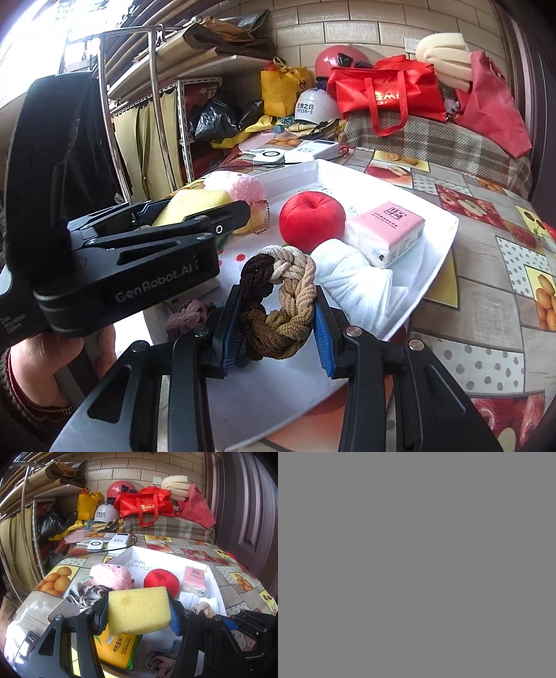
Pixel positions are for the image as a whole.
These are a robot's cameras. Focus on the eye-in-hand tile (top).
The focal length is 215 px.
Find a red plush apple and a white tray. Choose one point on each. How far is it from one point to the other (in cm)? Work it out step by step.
Red plush apple: pixel (310, 221), depth ~ 19.1 cm
White tray: pixel (441, 239), depth ~ 19.4 cm
Offset in the image plane ~ 16.2 cm
Depth offset = 19.4 - 19.1 = 0.3 cm
Total distance = sqrt(offset in the image plane**2 + depth offset**2) = sqrt(16.2**2 + 0.3**2) = 16.2 cm
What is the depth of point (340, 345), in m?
0.07
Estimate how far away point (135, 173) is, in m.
1.31
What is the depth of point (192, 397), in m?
0.04
